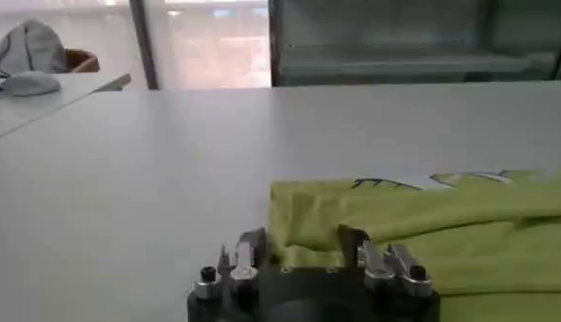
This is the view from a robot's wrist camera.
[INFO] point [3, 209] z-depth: 26.5 cm
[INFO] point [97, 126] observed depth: 41.8 cm
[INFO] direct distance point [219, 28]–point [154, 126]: 136.4 cm
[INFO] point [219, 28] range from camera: 160.7 cm
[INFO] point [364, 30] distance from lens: 139.7 cm
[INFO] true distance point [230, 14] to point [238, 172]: 148.0 cm
